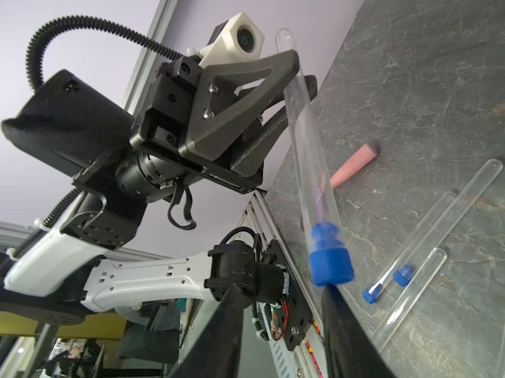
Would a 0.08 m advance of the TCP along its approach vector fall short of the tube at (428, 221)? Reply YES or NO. YES.
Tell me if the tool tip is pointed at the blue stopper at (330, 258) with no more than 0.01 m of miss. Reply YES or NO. NO.
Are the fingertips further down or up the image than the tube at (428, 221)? Down.
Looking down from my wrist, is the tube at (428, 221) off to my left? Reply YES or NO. NO.
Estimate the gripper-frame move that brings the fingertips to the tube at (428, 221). 0.167 m right, 0.091 m down, 0.159 m forward.
